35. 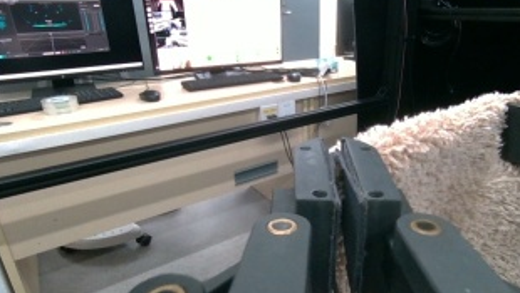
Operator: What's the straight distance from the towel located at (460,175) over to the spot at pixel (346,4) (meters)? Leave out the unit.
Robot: 3.67
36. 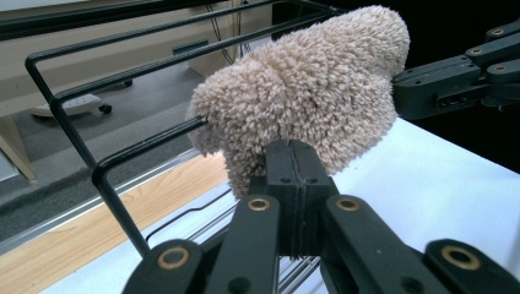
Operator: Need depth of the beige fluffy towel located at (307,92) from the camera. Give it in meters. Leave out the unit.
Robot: 0.13
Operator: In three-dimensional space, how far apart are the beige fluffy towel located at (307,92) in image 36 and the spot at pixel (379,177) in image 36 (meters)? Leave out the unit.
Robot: 0.36
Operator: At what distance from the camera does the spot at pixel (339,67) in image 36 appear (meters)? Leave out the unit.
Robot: 0.14
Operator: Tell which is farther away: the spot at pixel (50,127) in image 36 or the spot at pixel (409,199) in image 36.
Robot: spot at pixel (50,127) in image 36
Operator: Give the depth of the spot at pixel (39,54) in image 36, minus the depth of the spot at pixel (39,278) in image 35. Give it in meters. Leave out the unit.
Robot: -1.47
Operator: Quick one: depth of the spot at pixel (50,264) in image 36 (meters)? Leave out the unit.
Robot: 0.33
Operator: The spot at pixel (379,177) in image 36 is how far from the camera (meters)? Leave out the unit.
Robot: 0.43
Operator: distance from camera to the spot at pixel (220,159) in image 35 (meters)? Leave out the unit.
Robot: 1.48
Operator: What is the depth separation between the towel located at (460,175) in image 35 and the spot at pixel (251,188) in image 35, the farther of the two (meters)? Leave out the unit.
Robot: 2.08
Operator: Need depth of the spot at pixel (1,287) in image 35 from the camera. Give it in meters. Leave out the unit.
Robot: 1.18
